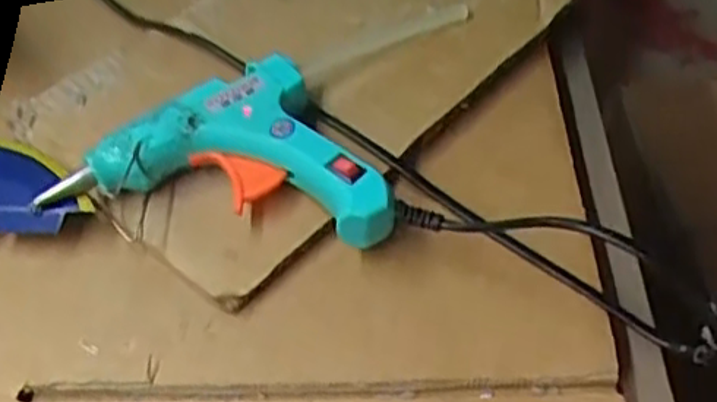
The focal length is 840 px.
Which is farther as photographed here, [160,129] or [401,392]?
[160,129]

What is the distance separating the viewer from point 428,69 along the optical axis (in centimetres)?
38.7

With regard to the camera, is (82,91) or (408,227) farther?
(82,91)

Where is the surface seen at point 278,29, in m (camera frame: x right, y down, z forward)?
(-0.042, -0.090, 0.441)

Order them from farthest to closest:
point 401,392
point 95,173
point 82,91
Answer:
point 82,91, point 95,173, point 401,392

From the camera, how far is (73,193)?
1.149 feet

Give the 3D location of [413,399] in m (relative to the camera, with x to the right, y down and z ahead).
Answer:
(0.020, 0.074, 0.310)

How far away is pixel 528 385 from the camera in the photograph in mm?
315

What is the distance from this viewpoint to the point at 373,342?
0.326 meters

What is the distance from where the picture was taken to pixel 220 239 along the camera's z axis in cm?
34.5

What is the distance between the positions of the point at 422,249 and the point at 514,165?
6.5 centimetres

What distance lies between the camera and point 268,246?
346mm

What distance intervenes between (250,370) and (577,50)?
0.248m

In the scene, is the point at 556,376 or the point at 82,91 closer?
the point at 556,376

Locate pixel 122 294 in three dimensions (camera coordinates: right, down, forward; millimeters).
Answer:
(-95, 38, 340)

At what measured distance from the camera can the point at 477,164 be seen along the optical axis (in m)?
0.383

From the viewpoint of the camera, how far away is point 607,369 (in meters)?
0.315

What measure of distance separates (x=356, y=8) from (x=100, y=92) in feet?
0.435

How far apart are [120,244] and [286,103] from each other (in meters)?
0.093

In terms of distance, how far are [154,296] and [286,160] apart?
0.252ft

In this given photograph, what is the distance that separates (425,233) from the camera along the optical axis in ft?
1.116

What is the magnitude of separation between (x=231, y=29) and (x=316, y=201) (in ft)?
0.472

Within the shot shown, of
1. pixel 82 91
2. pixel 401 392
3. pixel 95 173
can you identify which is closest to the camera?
pixel 401 392
